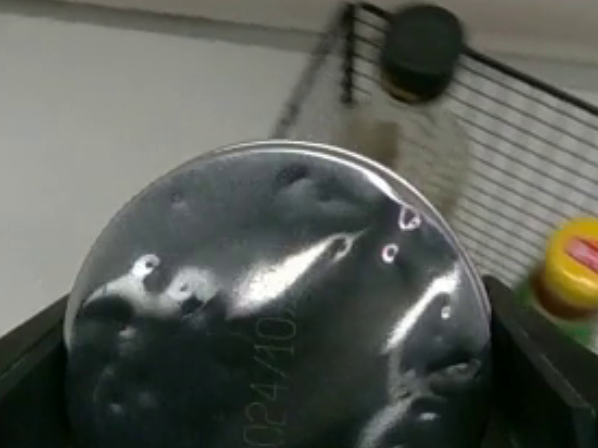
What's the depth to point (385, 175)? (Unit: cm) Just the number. 11.4
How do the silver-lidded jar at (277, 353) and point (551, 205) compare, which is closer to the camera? silver-lidded jar at (277, 353)
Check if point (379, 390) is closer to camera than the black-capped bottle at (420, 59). Yes
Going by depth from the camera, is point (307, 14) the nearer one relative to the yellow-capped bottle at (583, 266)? No
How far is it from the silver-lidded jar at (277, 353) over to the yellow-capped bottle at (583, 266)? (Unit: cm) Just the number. 23.4
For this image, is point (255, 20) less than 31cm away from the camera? No
